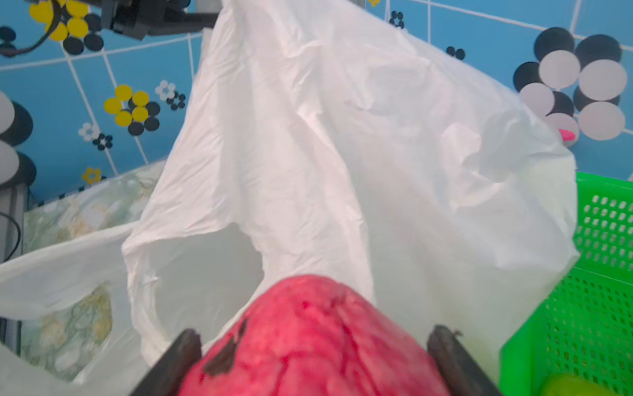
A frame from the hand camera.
Straight-line distance, pixel 244,26 to the handle strap at 6,279: 17.6cm.
Along the camera's viewing axis, pixel 552,334 is 34.6cm out.
The range from the camera to pixel 235,94 is 19.8cm.
Of the two, pixel 624,231 and the handle strap at 6,279, the farther is pixel 624,231.
Pixel 244,26 lies at roughly 20.4cm from the camera.
